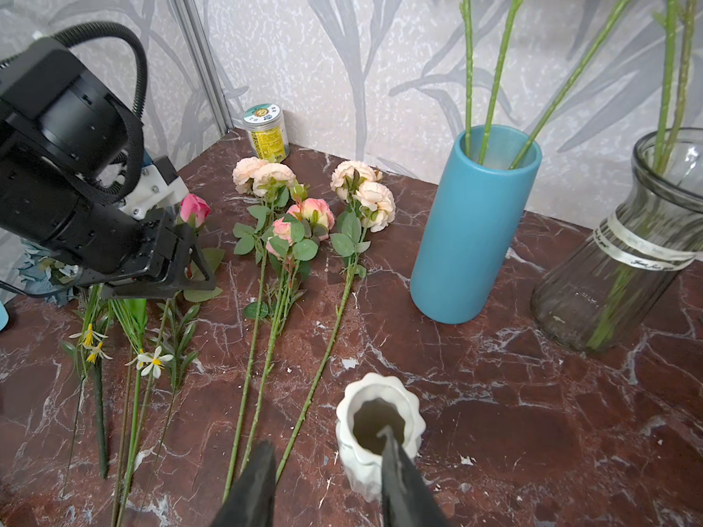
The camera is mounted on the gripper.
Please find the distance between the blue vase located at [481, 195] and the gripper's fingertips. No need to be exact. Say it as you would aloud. twenty-five centimetres
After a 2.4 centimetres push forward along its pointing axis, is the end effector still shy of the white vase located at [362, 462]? yep
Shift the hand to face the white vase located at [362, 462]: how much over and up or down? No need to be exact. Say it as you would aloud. two centimetres right, eight centimetres down
